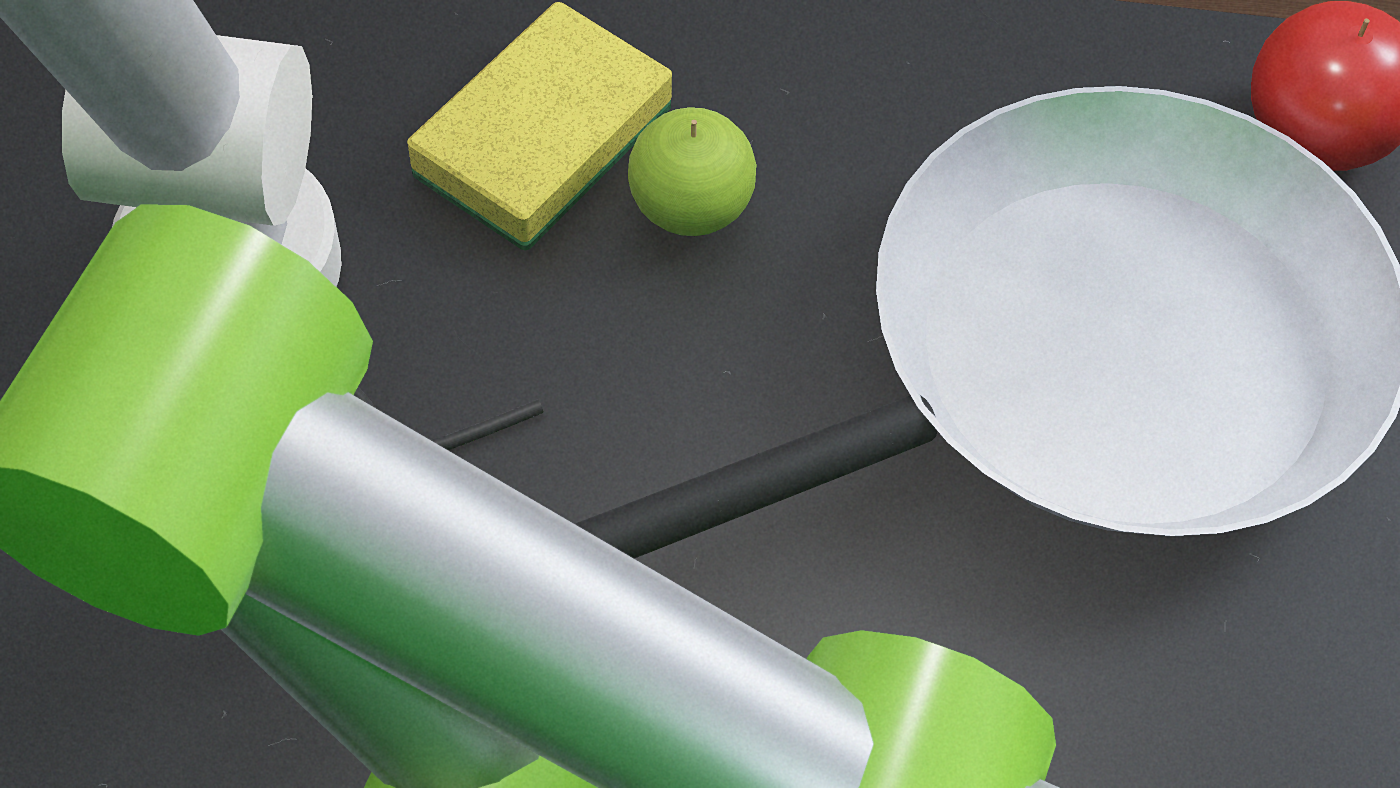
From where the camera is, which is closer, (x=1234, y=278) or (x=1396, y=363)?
(x=1396, y=363)

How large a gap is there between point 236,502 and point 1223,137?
0.619 metres

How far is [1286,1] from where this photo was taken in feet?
7.533

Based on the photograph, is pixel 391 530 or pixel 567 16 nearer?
pixel 391 530

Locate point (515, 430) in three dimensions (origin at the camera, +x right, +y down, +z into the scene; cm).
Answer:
(-8.3, 1.6, 97.2)

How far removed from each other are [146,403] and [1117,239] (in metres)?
0.600

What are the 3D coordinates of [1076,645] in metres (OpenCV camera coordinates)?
(0.162, 0.108, 0.924)

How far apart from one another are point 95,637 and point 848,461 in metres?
0.328

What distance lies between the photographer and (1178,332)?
1.003 meters

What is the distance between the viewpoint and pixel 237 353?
0.554m

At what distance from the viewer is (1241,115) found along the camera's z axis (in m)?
1.018

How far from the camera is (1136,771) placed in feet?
2.938

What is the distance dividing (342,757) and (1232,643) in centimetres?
38.1

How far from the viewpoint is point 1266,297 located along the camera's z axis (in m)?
1.014

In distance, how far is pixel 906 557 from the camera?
0.944 m

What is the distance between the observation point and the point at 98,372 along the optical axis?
21.39 inches

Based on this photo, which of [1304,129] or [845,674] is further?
[1304,129]

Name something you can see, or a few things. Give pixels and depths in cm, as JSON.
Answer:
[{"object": "pan", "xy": [1109, 325], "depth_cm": 100.4}]
